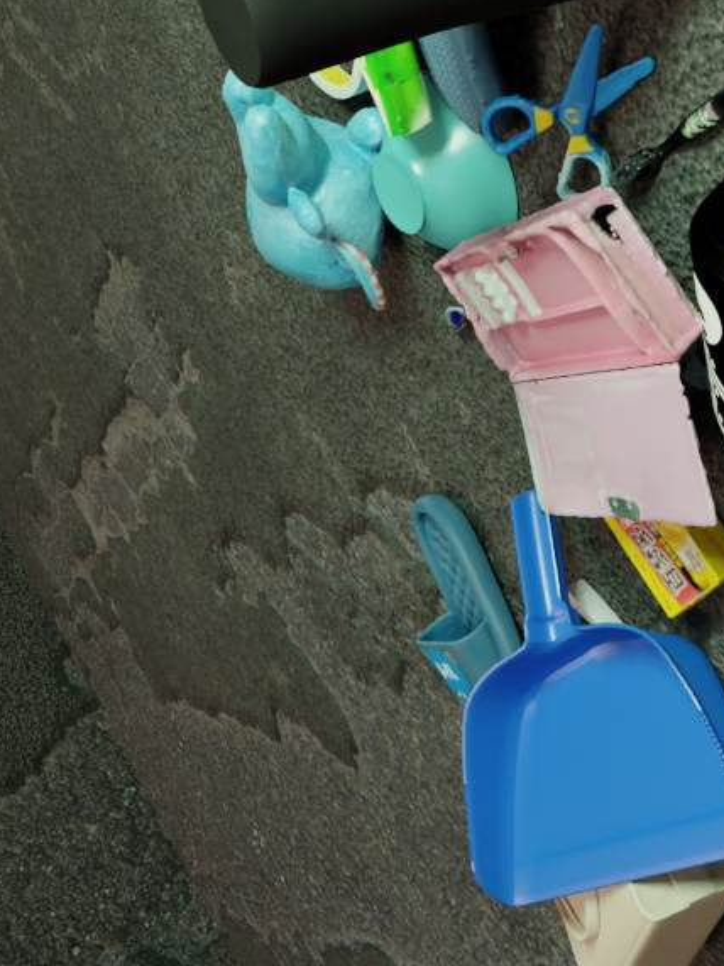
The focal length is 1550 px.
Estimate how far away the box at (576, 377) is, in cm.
84.5
